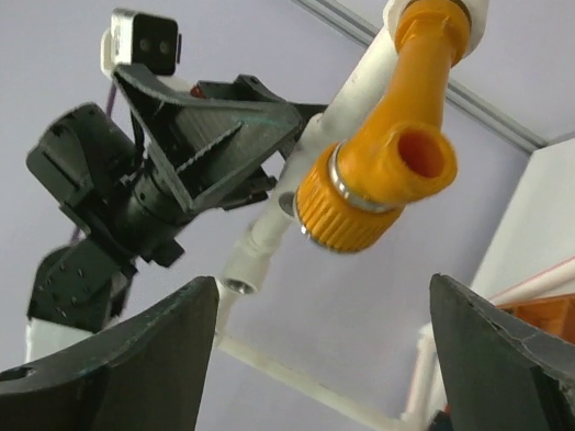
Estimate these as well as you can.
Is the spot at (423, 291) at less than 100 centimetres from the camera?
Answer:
Yes.
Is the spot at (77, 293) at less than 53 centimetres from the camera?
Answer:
Yes.
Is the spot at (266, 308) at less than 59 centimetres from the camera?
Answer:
No.
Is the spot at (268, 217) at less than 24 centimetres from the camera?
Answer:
No.
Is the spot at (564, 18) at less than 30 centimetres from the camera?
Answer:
No.
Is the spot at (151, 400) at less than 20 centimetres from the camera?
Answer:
Yes.
